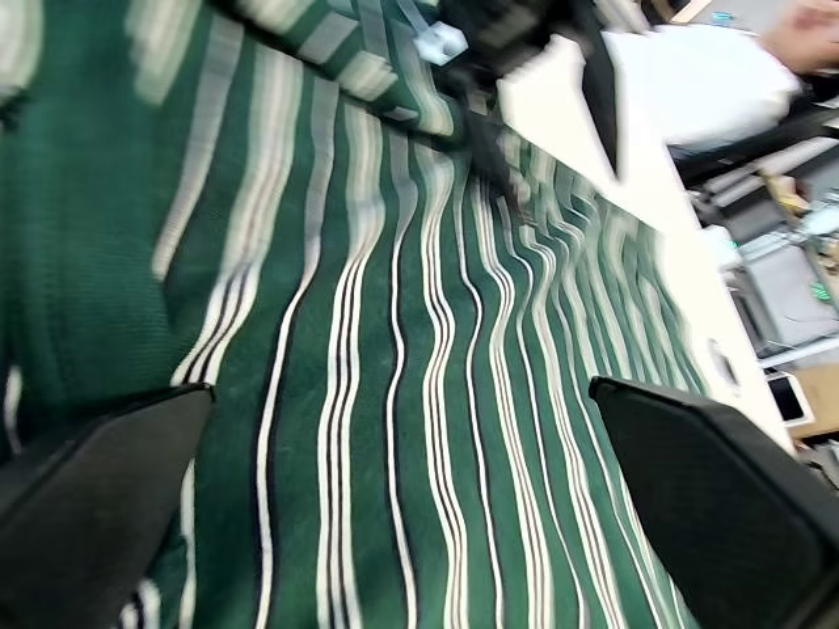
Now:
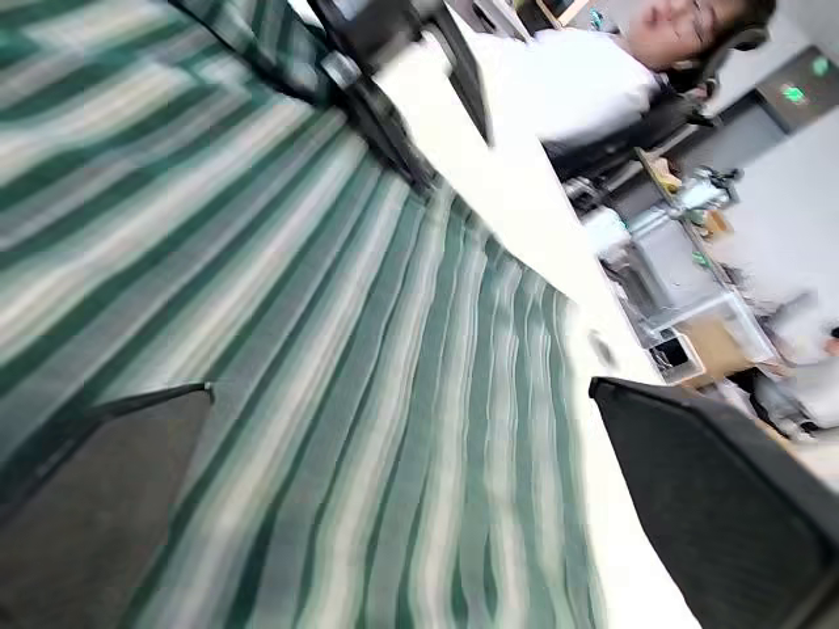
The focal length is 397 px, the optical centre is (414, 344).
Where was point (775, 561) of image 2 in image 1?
on the gripper
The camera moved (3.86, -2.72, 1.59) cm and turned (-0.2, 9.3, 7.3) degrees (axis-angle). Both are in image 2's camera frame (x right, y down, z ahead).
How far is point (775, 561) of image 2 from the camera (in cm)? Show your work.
In image 1: it moves with the camera, so can't triangulate
Estimated depth ≈ 5.0 cm
